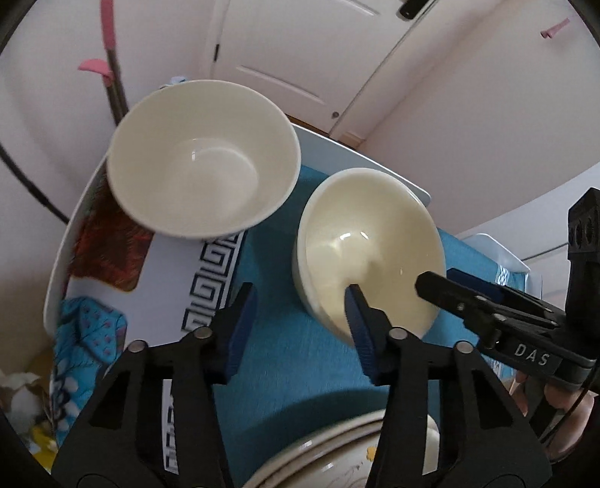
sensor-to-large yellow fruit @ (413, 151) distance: can't see any large yellow fruit
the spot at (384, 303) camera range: 17 cm
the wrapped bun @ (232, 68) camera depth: wrapped bun not found
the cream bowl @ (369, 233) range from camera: 18 cm
